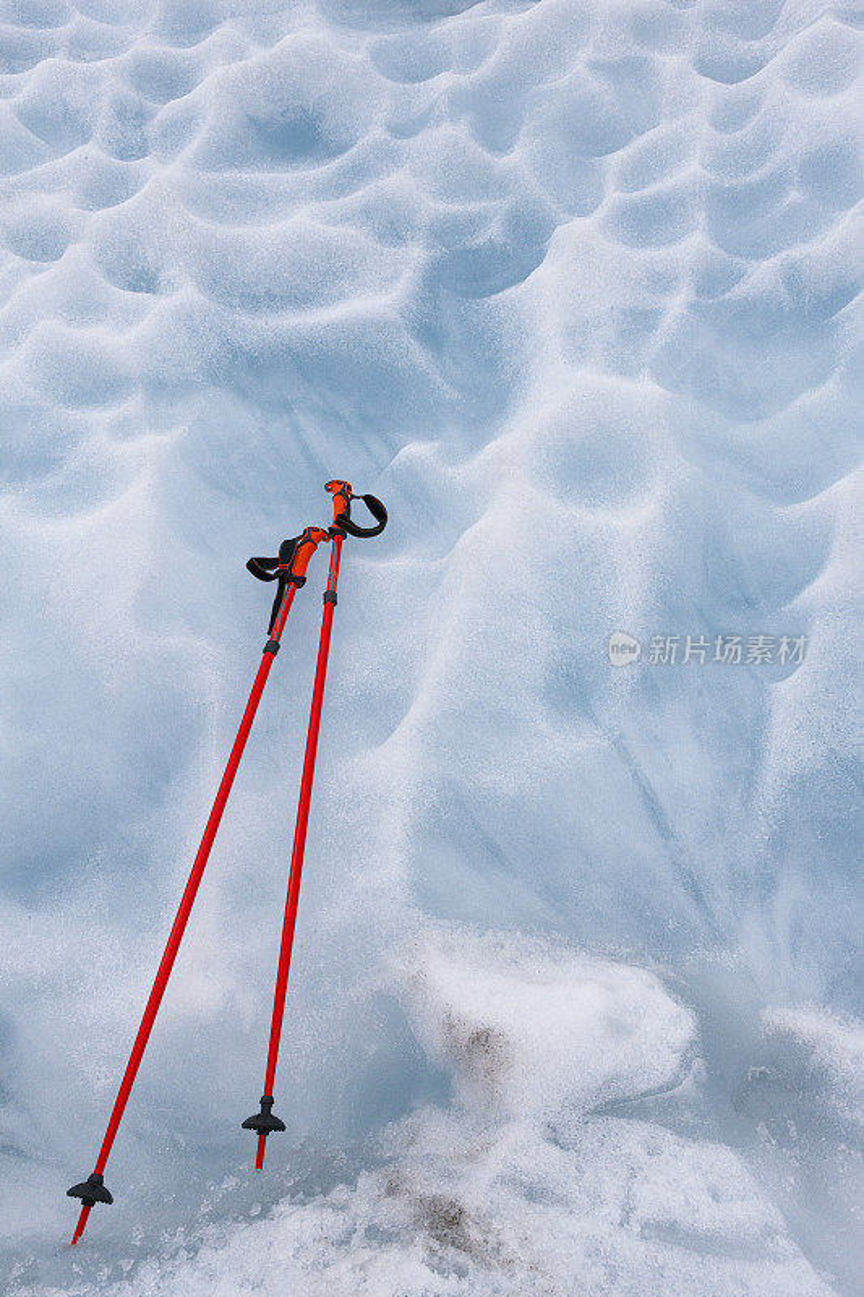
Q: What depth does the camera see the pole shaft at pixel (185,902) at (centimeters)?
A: Approx. 152.4 cm
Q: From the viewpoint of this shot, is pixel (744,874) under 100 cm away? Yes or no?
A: No
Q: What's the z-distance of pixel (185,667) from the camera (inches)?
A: Approx. 76.7 in
